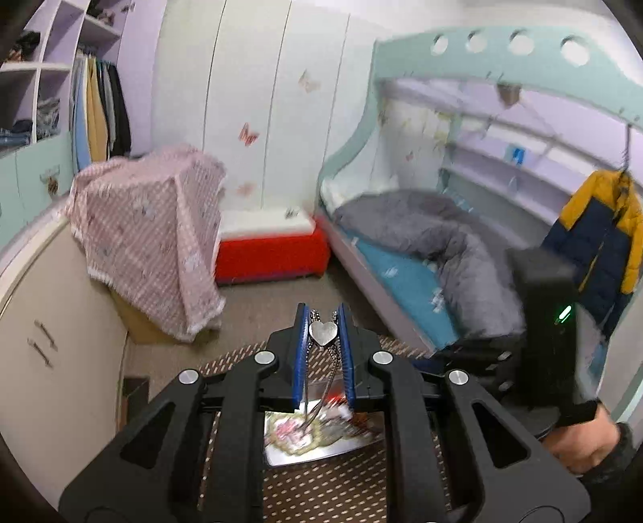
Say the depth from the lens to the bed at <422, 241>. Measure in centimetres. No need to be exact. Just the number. 115
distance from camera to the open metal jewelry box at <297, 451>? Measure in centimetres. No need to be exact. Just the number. 22
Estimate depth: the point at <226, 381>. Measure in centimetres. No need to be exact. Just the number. 6
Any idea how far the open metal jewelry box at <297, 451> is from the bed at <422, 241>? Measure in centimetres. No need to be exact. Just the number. 110
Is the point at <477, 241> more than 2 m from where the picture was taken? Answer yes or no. no
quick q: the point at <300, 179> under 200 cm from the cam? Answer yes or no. yes
